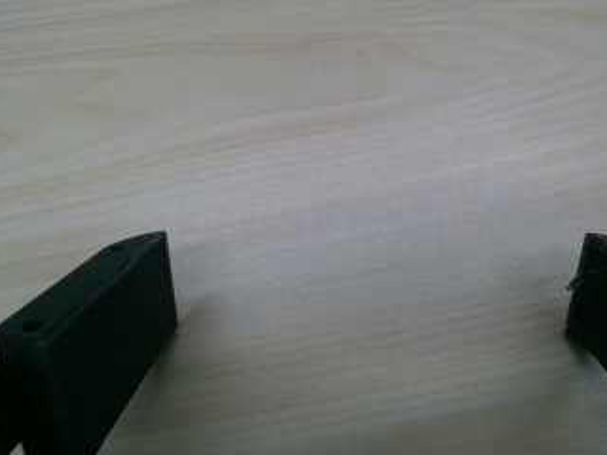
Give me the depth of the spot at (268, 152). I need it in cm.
I'd estimate 12.7 cm.
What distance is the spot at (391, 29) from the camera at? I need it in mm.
Somewhere near 145 mm.
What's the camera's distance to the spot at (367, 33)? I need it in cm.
The depth is 14.5 cm.
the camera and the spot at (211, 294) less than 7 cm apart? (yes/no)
No
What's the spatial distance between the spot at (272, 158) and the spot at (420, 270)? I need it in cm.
Roughly 5.5 cm.
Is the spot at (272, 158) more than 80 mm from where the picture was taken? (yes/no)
Yes
